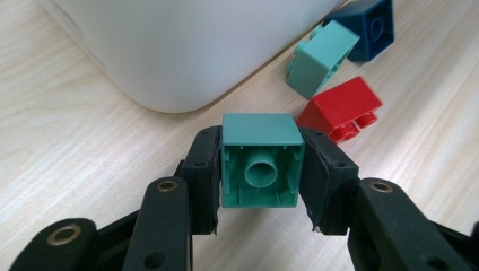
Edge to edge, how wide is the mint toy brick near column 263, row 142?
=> 2.8 cm
